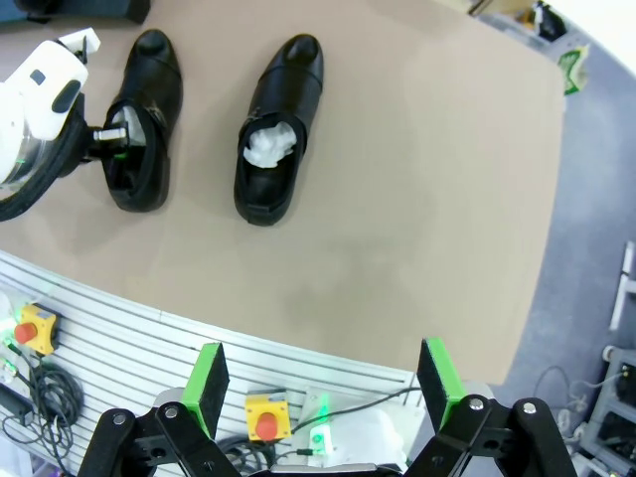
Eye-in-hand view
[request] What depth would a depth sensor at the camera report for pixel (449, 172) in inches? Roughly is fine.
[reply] 20 inches
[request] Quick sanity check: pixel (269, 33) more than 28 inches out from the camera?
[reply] nope
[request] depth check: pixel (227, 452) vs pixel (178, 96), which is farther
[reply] pixel (227, 452)
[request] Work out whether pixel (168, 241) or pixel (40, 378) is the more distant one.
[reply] pixel (40, 378)
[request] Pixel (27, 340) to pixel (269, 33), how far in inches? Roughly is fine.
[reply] 26 inches
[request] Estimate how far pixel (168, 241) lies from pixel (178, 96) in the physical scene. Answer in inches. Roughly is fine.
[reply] 8 inches
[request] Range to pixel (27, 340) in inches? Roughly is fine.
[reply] 19 inches
